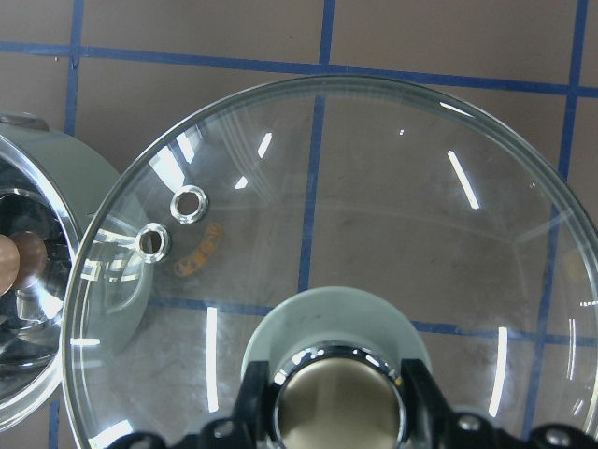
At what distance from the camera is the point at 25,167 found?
29.3 centimetres

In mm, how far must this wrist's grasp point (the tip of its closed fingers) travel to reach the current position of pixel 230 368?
111

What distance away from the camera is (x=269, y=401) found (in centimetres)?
13.4

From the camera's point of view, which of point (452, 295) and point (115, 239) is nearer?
point (115, 239)

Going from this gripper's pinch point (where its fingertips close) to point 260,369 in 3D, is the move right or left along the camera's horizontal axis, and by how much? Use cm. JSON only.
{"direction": "left", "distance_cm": 2.6}

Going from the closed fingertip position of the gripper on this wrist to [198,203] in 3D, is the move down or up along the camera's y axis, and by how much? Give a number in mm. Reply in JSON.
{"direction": "up", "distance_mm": 69}

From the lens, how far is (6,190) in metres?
0.38

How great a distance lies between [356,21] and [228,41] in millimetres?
122

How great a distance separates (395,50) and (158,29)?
0.23m

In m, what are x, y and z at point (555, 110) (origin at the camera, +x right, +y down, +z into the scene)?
(0.234, -0.103, 0.401)

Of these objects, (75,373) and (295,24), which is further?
(295,24)

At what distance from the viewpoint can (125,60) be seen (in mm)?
413

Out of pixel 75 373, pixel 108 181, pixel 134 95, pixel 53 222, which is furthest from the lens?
pixel 134 95

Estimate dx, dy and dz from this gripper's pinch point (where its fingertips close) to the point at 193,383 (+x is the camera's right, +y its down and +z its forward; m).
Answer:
(-0.072, 0.029, 0.079)

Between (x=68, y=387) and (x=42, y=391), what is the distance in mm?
148

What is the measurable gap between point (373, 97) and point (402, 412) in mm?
134

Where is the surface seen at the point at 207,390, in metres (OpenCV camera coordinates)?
(-0.054, 0.095, 0.242)

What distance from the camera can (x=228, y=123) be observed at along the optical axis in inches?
8.04

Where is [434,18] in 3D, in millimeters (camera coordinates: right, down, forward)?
(121, -188, 399)

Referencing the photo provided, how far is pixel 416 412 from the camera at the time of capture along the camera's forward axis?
134mm

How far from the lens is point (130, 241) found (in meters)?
0.21

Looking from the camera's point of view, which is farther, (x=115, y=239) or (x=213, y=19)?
(x=213, y=19)

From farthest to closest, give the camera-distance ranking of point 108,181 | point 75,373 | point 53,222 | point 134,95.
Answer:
point 134,95 > point 53,222 > point 108,181 > point 75,373

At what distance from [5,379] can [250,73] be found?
1.123 feet

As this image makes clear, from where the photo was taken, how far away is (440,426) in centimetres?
11.4

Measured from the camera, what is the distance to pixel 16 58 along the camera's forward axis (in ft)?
1.37

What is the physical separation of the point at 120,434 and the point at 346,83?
0.639ft
